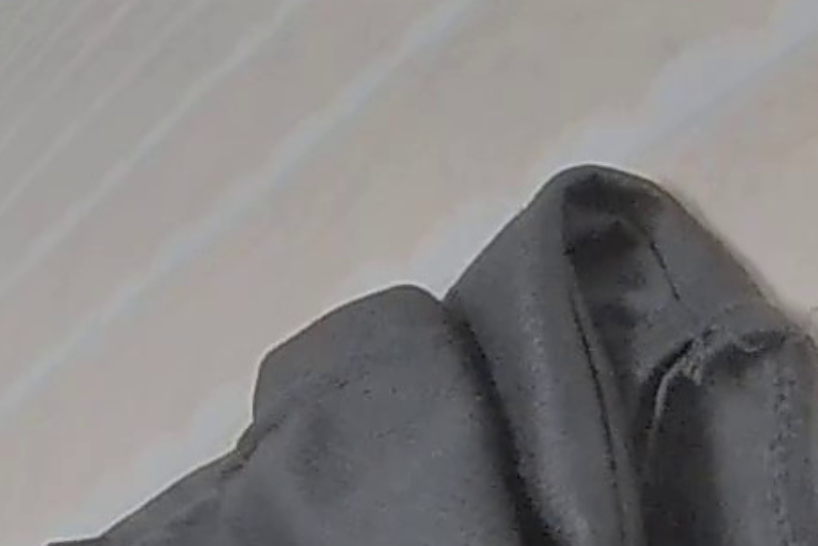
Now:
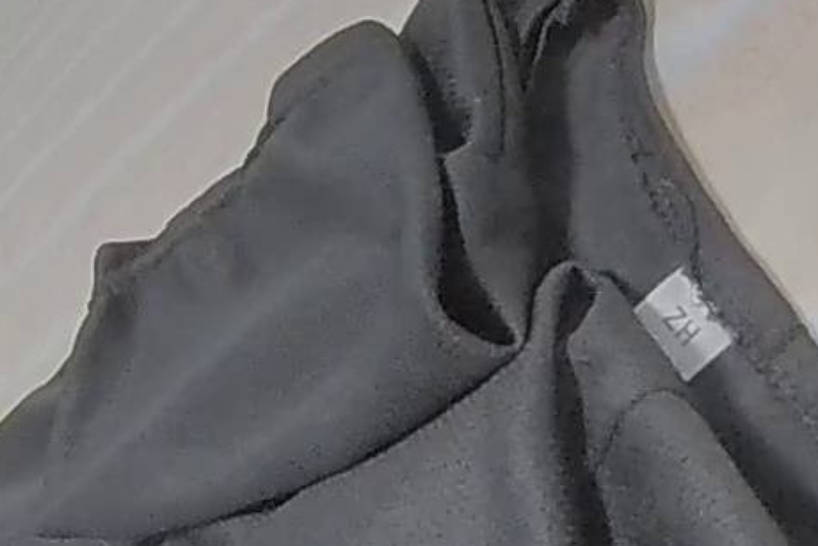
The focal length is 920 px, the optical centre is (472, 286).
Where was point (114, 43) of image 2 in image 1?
[80, 158]
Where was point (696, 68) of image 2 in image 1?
out of view
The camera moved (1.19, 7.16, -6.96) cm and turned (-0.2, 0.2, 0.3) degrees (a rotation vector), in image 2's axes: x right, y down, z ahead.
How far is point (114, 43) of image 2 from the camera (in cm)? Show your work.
Same point in image 1: (80, 158)
Lens distortion: too large to triangulate
Estimated depth ≈ 47.0 cm
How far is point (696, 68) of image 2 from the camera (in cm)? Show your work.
Same point in image 1: out of view, so can't triangulate
Estimated depth ≈ 18.1 cm
